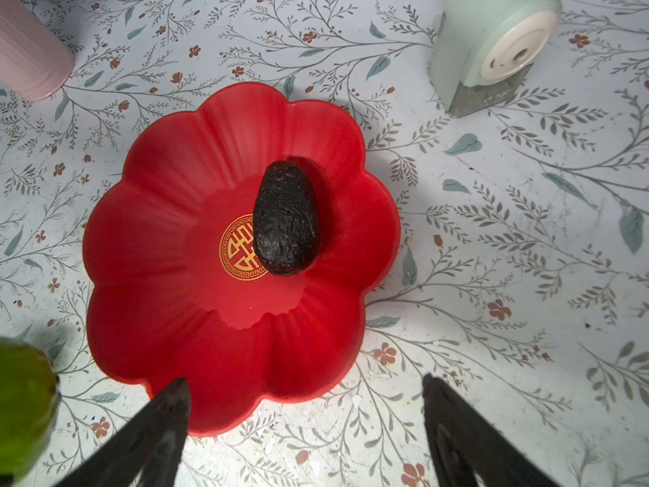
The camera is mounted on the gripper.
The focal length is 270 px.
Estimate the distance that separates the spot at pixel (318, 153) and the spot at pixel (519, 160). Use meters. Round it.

0.17 m.

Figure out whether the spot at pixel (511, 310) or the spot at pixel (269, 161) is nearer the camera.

The spot at pixel (511, 310).

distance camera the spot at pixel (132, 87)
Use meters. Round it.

0.33 m.

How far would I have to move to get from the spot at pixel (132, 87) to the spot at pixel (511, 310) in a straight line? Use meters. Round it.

0.46 m.

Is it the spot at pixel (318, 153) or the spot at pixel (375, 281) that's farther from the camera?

The spot at pixel (318, 153).

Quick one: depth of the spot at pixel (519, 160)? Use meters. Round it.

0.24 m.

